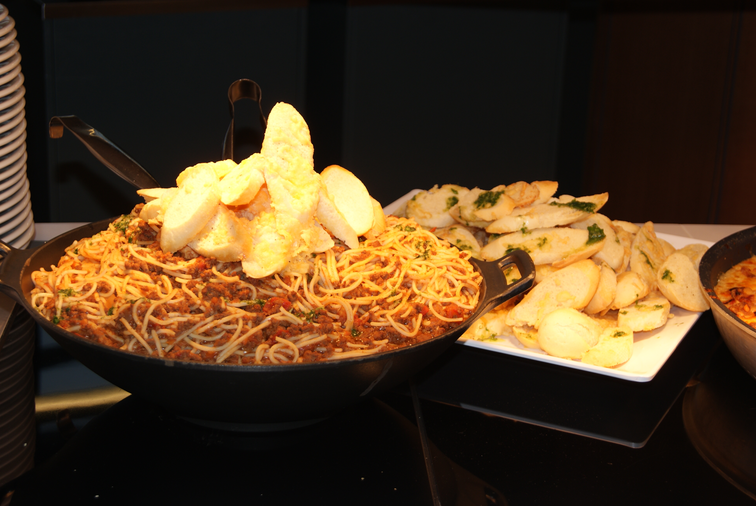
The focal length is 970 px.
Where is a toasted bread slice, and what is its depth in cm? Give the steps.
Pixel: (544, 245)
Endpoints: (481, 249), (602, 245)
Apparent span = √((602 - 481)² + (249 - 245)²) = 121 px
Actual span ≈ 11.8 cm
Depth = focal length · actual span / apparent span = 970 · 11.8 / 121 = 94.6 cm
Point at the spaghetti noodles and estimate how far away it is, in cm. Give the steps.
Pixel: (258, 308)
Endpoints: (32, 299), (476, 296)
Apparent span = √((476 - 32)² + (299 - 296)²) = 444 px
Actual span ≈ 34.0 cm
Depth = focal length · actual span / apparent span = 970 · 34.0 / 444 = 74.3 cm
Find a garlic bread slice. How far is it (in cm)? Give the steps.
Pixel: (549, 214)
Endpoints: (485, 229), (608, 199)
Apparent span = √((608 - 485)² + (229 - 199)²) = 127 px
Actual span ≈ 12.7 cm
Depth = focal length · actual span / apparent span = 970 · 12.7 / 127 = 97.0 cm
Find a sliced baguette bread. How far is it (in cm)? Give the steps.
Pixel: (190, 208)
Endpoints: (167, 251), (211, 168)
Apparent span = √((211 - 167)² + (251 - 168)²) = 94 px
Actual span ≈ 7.2 cm
Depth = focal length · actual span / apparent span = 970 · 7.2 / 94 = 74.3 cm
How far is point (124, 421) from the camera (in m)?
0.750
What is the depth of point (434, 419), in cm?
77.2
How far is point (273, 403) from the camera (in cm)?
67.2
